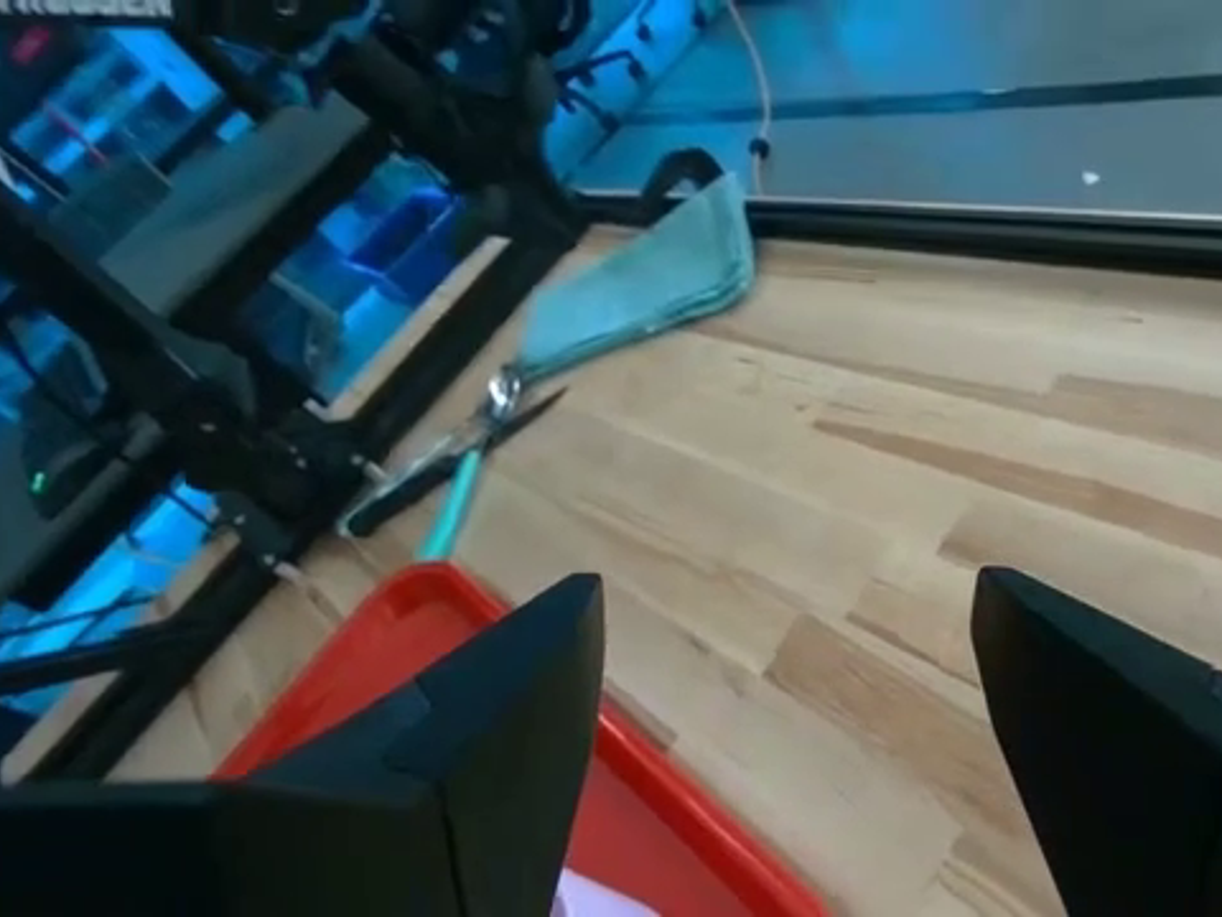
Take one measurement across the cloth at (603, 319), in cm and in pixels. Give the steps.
Physical span: about 22.1 cm
Opposite edges: (521, 372), (746, 228)
Span in the image = sqrt((746 - 521)^2 + (372 - 228)^2) = 267 px
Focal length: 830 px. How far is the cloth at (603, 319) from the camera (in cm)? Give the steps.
Depth = focal length * physical span / span in the image = 830 * 22.1 / 267 = 68.7 cm
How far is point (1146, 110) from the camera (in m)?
1.865
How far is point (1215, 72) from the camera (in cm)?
182.0
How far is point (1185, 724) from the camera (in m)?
0.064
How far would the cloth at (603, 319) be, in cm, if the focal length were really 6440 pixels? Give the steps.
Depth = focal length * physical span / span in the image = 6440 * 22.1 / 267 = 533.0 cm
